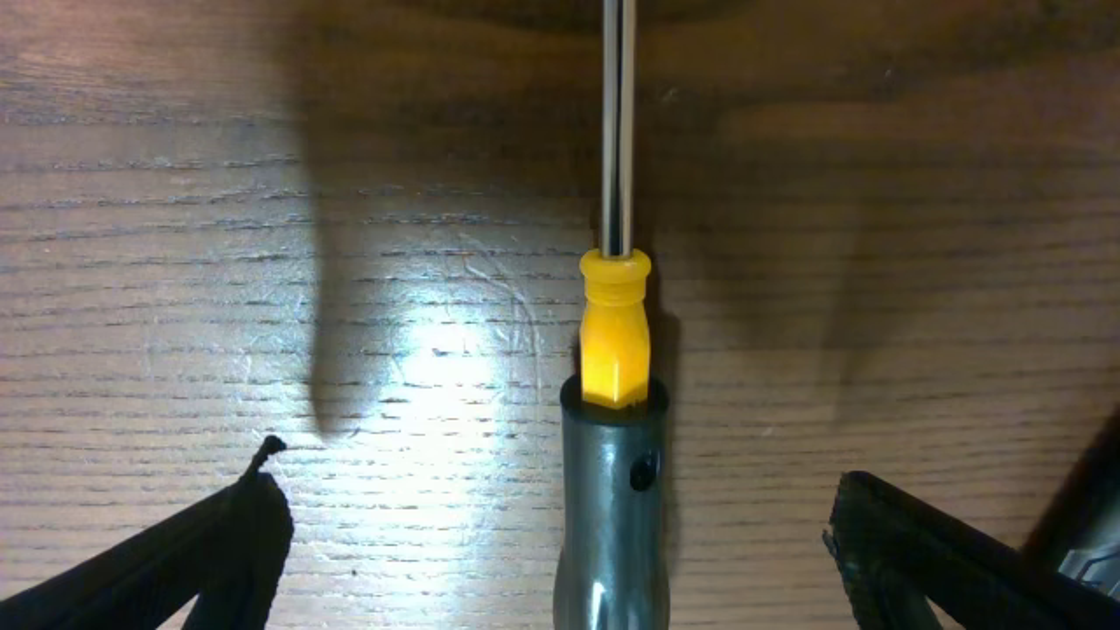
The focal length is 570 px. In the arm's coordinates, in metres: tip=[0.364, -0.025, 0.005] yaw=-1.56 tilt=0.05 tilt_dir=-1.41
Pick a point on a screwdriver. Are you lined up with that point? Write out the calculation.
Screwdriver: pixel (613, 576)
Where the gripper would land: (552, 499)
Error right in the image ≈ 0.011 m
Error up in the image ≈ -0.013 m
Image right, in the arm's axes = (cos(yaw), sin(yaw)) = (cos(-1.56), sin(-1.56)) = (0.011, -1.000)
Image up, in the arm's axes = (-sin(yaw), cos(yaw)) = (1.000, 0.011)
Move = error right · image right + error up · image up = 0.011 · (0.011, -1.000) + (-0.013) · (1.000, 0.011) = (-0.013, -0.011) m
New position = tip + move = (0.364, -0.025) + (-0.013, -0.011) = (0.351, -0.036) m
Length of the move = √((-0.013)² + (-0.011)²) = 0.017 m
Lined up (within 0.02 m)? 0.017 < 0.02, so yes
